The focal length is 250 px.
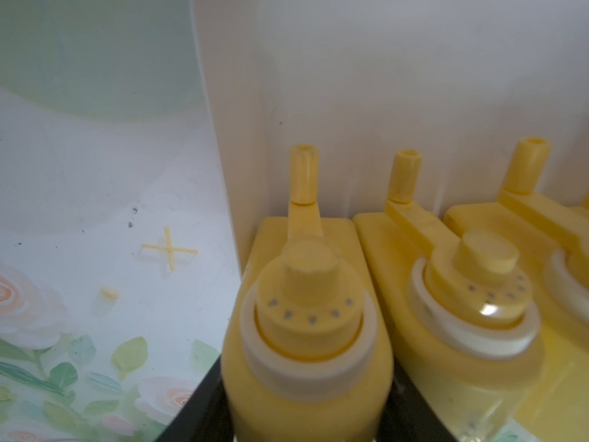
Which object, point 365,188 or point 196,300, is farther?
point 196,300

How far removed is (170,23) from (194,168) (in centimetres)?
5.9

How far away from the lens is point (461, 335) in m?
0.061

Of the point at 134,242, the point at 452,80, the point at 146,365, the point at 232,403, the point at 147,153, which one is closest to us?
the point at 232,403

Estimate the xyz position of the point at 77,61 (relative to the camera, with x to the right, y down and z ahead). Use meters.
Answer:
(-0.095, -0.066, 0.112)

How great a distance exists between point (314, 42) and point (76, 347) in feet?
0.899

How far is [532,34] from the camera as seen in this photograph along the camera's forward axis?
9.5 cm

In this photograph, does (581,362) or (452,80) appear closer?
(581,362)

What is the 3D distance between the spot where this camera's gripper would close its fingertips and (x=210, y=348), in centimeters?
14.1

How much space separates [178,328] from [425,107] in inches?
8.41

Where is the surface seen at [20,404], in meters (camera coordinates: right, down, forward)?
(-0.269, 0.170, 0.264)

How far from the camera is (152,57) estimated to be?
0.110 meters

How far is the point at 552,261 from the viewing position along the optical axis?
7.7cm

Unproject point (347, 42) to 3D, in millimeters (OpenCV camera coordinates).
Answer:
(22, -70, 101)

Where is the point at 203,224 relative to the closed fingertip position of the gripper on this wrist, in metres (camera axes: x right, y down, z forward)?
(-0.059, -0.046, 0.053)

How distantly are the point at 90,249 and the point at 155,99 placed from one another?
104 millimetres

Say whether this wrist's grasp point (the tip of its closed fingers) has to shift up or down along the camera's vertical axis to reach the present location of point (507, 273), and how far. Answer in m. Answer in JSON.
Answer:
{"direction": "up", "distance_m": 0.035}

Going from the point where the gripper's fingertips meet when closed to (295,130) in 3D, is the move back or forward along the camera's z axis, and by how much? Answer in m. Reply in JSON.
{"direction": "forward", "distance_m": 0.023}

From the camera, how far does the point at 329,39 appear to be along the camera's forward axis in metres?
0.101

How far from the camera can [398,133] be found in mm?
117

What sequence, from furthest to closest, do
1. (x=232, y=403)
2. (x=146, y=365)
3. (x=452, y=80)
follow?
(x=146, y=365) > (x=452, y=80) > (x=232, y=403)

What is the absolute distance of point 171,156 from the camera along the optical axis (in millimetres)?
131

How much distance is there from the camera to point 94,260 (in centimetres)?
16.8

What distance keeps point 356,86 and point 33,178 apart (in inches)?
6.93

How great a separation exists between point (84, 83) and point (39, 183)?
64 millimetres

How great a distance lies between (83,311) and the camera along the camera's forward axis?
0.633 feet

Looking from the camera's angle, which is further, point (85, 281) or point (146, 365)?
point (146, 365)
